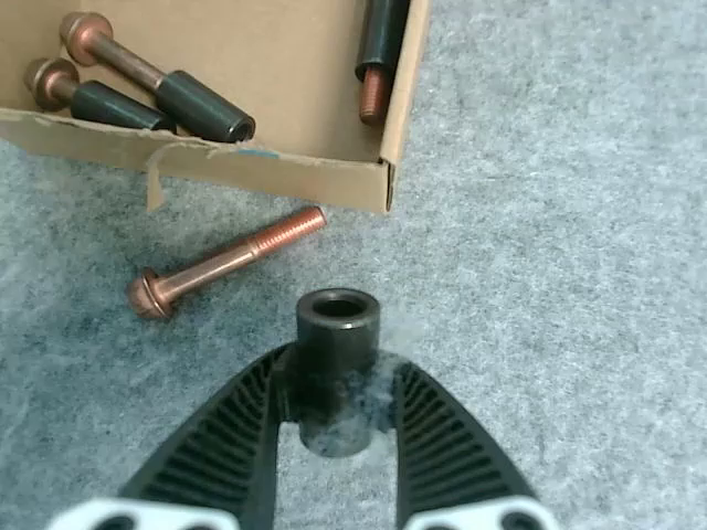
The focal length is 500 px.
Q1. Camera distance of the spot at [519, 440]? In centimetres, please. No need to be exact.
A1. 18 centimetres.

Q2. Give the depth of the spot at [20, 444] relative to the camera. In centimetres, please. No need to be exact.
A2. 18 centimetres.

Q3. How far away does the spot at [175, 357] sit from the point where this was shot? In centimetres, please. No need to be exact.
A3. 19 centimetres.

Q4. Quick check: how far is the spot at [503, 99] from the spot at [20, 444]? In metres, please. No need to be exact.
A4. 0.22 metres.

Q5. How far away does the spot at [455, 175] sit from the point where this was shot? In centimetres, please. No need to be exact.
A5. 19 centimetres.

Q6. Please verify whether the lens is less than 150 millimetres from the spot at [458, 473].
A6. Yep.

